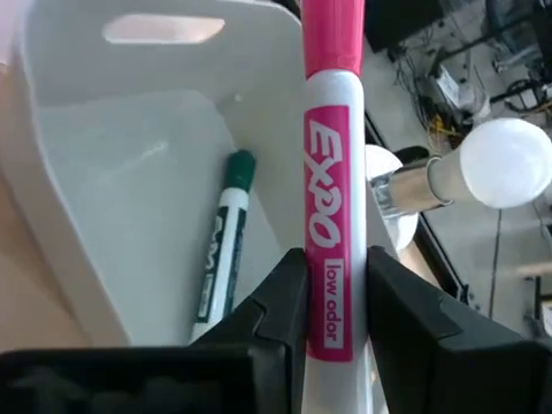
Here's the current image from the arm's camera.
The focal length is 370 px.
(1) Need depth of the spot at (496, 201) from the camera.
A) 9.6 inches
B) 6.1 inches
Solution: A) 9.6 inches
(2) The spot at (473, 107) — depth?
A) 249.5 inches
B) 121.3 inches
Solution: B) 121.3 inches
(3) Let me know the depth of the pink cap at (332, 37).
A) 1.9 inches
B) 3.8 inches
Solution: B) 3.8 inches
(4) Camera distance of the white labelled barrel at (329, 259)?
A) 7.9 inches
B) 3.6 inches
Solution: B) 3.6 inches
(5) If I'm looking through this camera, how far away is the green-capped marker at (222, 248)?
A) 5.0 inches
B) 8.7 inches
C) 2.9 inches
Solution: B) 8.7 inches
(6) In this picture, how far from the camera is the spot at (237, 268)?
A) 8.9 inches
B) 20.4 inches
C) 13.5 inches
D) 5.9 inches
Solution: A) 8.9 inches
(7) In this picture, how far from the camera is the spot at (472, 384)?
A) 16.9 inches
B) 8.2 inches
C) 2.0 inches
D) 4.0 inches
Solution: C) 2.0 inches
